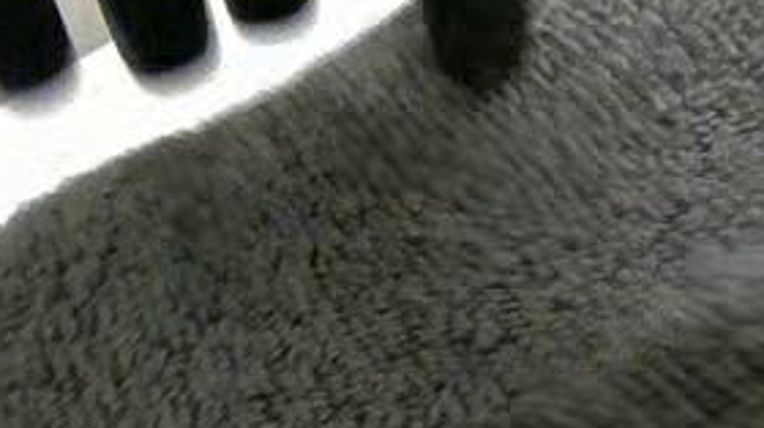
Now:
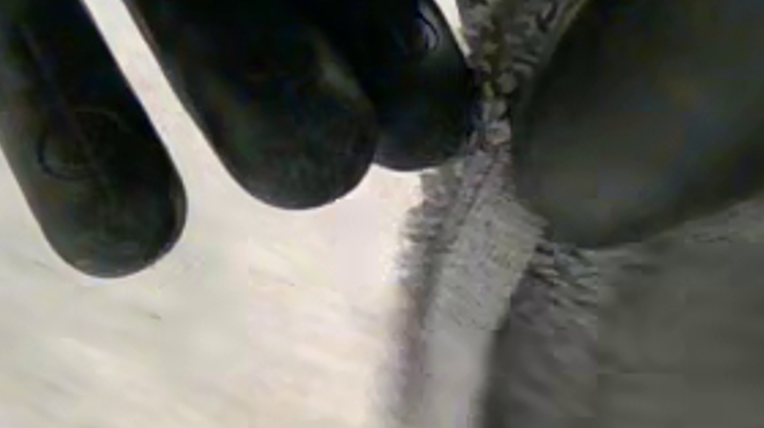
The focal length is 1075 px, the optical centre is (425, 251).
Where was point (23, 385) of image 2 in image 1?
out of view
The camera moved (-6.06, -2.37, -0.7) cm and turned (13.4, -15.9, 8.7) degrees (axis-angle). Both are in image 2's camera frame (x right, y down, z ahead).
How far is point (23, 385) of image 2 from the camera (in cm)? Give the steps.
Match in image 1: out of view, so can't triangulate
Depth by eye: about 52.1 cm
